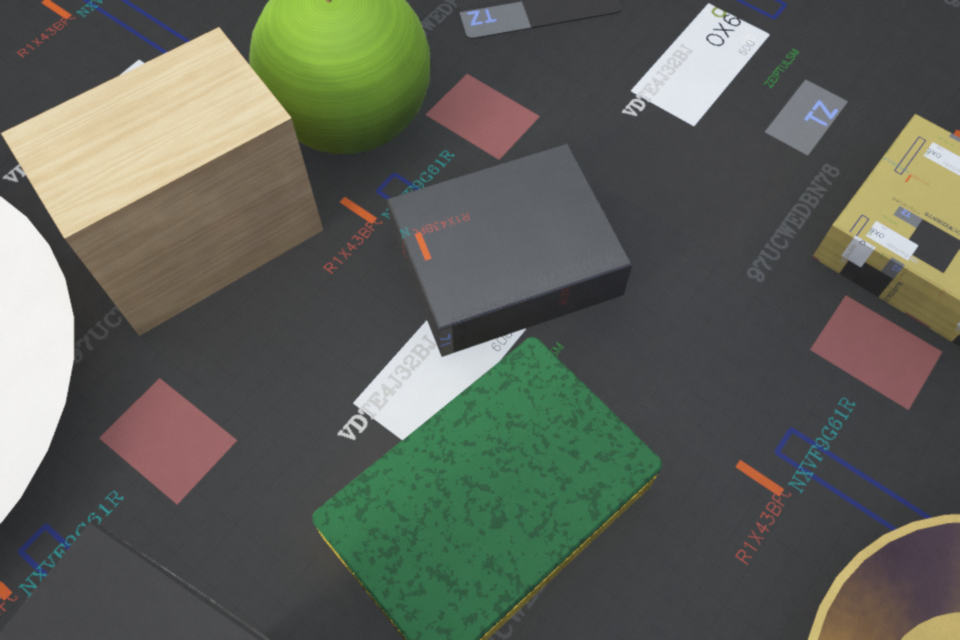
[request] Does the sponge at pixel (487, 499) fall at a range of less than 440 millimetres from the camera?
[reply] Yes.
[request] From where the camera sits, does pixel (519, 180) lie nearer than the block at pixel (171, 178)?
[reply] No.
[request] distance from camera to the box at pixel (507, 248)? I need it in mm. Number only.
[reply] 379
